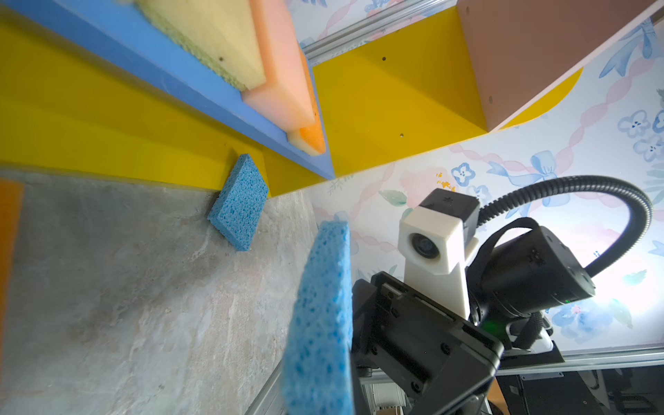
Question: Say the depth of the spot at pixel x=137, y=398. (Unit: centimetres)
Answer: 18.5 cm

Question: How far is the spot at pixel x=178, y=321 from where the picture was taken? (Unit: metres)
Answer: 0.233 m

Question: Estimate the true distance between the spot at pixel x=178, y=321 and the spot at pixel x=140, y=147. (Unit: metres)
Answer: 0.163 m

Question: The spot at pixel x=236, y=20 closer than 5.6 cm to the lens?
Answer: No

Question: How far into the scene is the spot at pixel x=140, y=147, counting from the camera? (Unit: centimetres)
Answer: 22.3 cm

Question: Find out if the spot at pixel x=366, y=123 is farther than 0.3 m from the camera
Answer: Yes

